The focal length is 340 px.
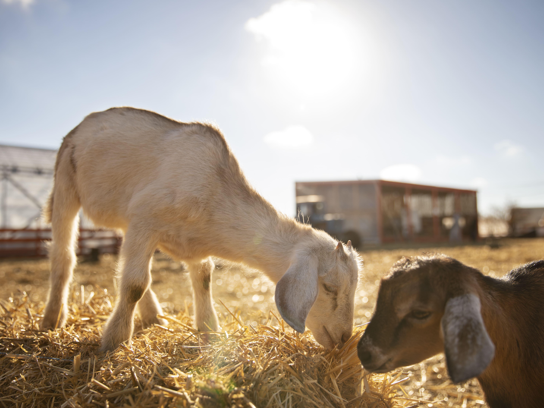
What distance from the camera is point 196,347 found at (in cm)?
229

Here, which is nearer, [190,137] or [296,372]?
[296,372]

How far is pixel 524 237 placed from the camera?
33.0 meters

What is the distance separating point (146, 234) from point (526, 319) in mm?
2707

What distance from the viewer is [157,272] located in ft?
30.7

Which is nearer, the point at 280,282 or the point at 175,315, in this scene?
the point at 280,282

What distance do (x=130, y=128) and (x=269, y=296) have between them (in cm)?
405

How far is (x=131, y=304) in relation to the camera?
2747 millimetres

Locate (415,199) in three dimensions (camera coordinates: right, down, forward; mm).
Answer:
(12653, -401, 30353)

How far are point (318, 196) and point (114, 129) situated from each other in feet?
64.9

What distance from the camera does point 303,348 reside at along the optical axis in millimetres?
2336

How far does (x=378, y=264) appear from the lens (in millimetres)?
9850

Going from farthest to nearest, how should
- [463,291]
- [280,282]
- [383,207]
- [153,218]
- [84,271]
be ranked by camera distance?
[383,207] > [84,271] > [153,218] > [280,282] > [463,291]

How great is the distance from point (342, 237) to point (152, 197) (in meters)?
13.2

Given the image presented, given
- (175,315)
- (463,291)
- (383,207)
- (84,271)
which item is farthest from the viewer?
(383,207)

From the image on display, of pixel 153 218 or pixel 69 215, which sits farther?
pixel 69 215

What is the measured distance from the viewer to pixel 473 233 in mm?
27163

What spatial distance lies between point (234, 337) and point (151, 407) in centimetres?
81

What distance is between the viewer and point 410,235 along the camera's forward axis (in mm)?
23963

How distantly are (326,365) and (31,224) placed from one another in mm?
20921

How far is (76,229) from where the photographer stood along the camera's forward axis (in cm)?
382

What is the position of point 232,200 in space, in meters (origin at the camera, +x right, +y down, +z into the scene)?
(-0.34, -0.03, 3.00)

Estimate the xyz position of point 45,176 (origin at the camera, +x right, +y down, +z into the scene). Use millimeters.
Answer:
(-12871, -1578, 19570)
